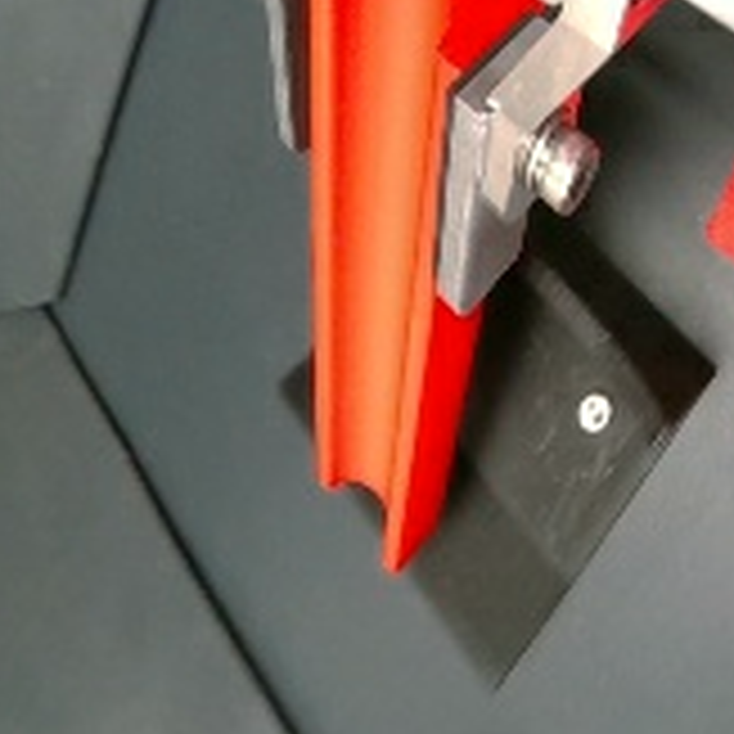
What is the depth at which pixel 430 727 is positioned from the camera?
1.007ft

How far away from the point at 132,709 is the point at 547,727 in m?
0.201

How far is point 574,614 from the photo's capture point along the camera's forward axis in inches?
10.42

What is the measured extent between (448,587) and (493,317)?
0.076m

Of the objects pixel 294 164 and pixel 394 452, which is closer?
pixel 394 452

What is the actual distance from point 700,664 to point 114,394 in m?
0.315

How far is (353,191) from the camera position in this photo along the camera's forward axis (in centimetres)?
18.1

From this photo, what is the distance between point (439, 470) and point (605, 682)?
0.090 metres

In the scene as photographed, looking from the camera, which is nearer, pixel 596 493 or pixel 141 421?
pixel 596 493

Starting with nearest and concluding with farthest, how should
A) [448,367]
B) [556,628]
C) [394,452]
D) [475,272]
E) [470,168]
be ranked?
1. [470,168]
2. [475,272]
3. [448,367]
4. [394,452]
5. [556,628]

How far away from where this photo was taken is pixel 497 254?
14.2cm

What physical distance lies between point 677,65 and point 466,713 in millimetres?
204

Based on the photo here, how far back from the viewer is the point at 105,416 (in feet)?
1.344

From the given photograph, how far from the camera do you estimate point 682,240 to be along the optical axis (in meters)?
0.230

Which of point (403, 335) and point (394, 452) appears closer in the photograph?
point (403, 335)

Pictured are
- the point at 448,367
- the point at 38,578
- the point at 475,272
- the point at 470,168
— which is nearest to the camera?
the point at 470,168

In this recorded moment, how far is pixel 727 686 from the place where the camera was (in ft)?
0.779

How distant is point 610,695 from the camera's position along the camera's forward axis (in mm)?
260

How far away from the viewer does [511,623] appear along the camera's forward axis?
9.90 inches

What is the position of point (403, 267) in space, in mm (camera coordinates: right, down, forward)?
(10, -21, 192)

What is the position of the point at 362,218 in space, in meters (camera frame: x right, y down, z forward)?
(-0.001, -0.030, 0.187)

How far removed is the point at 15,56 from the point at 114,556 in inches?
8.06

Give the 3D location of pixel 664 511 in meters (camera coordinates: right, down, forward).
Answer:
(0.102, 0.037, 0.242)
